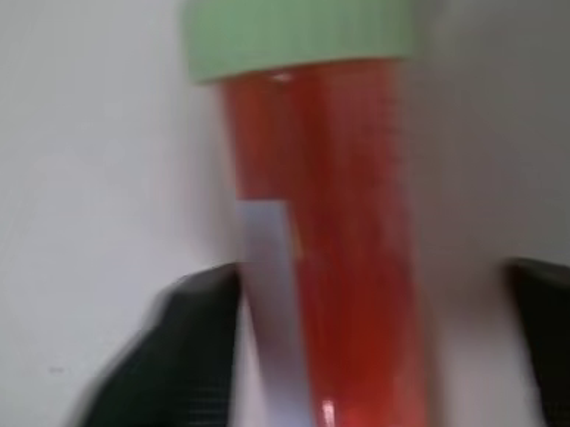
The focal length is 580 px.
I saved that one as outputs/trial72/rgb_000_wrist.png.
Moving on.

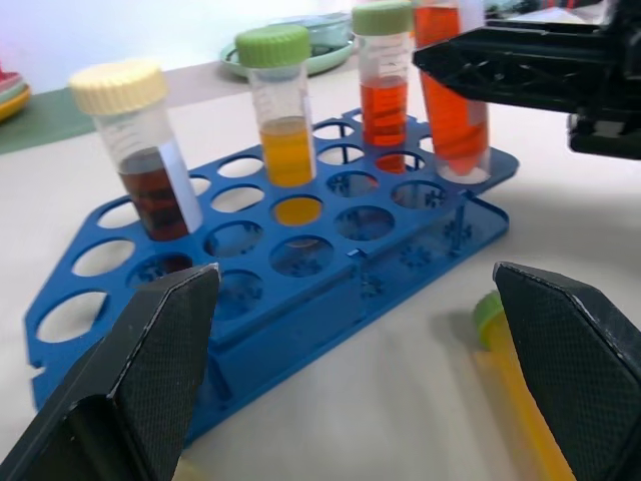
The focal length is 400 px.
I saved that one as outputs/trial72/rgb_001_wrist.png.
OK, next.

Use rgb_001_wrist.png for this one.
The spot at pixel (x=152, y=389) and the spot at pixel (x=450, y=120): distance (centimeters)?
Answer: 17.0
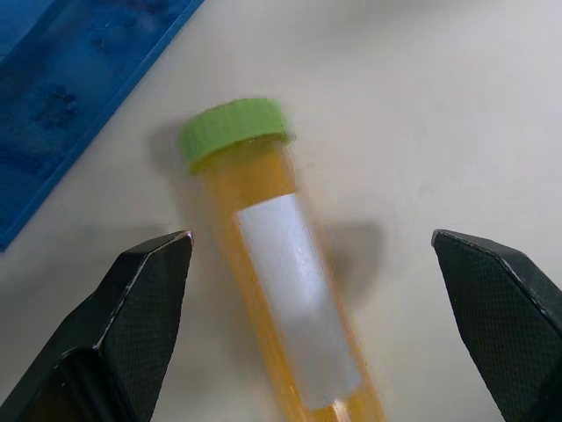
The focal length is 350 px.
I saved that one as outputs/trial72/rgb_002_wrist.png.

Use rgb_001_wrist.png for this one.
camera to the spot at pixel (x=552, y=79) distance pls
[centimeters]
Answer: 14.5
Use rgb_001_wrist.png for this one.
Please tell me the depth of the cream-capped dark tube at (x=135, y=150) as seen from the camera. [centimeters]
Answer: 15.7
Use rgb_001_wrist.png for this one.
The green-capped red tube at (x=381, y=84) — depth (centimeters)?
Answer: 22.1
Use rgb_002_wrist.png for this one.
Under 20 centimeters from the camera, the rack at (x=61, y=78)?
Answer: Yes.
